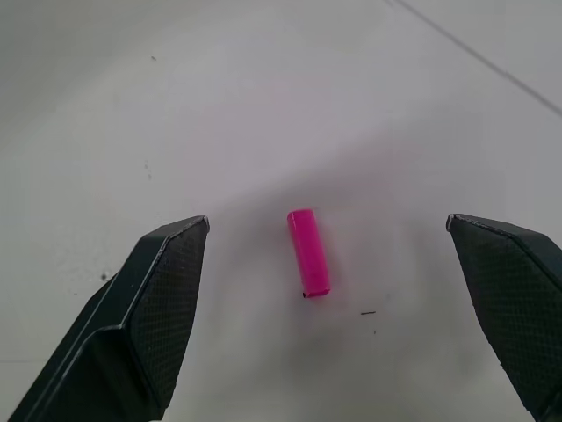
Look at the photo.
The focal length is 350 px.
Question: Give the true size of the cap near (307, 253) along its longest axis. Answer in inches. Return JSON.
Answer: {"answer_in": 1.3}

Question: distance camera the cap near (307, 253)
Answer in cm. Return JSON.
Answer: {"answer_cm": 12.2}

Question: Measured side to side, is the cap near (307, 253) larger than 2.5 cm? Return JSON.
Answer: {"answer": false}

